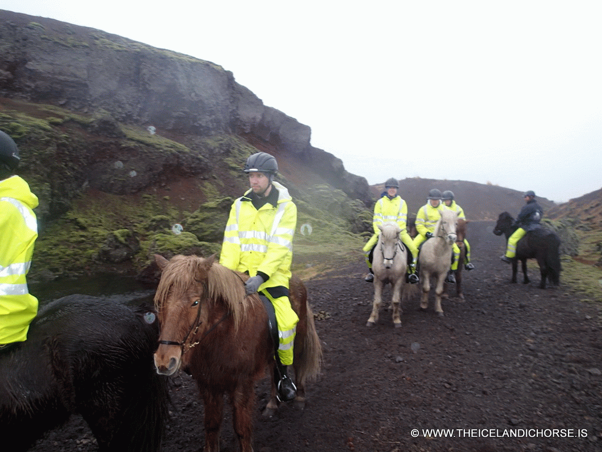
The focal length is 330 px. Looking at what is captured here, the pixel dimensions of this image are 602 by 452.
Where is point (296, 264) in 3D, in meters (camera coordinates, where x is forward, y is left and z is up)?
(13.60, 0.21, -1.58)

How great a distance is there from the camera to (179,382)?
5.29m

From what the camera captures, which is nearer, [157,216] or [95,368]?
[95,368]

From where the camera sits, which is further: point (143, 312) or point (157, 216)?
point (157, 216)

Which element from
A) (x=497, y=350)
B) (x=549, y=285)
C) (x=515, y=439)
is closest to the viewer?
(x=515, y=439)

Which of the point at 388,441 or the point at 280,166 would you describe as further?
the point at 280,166

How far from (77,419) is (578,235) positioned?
25591 millimetres

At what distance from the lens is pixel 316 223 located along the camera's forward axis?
71.7ft

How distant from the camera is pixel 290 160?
3366cm

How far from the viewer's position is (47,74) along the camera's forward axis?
57.5 feet

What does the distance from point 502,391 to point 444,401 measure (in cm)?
89

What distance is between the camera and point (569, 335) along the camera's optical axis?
6.15 m

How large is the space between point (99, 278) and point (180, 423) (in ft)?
24.0

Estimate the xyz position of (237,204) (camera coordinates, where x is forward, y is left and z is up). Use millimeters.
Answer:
(3525, 672, 228)

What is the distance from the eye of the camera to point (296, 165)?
111 ft

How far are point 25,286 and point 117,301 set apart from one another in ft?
3.66

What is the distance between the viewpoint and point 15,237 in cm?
230

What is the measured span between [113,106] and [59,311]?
67.5ft

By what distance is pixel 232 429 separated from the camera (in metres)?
3.96

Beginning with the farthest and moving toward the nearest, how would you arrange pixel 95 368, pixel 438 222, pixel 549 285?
1. pixel 549 285
2. pixel 438 222
3. pixel 95 368

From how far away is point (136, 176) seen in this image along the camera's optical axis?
684 inches

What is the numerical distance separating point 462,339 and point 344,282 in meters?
4.47

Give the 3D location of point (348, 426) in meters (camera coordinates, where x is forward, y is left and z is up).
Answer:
(3.86, -0.56, -2.34)
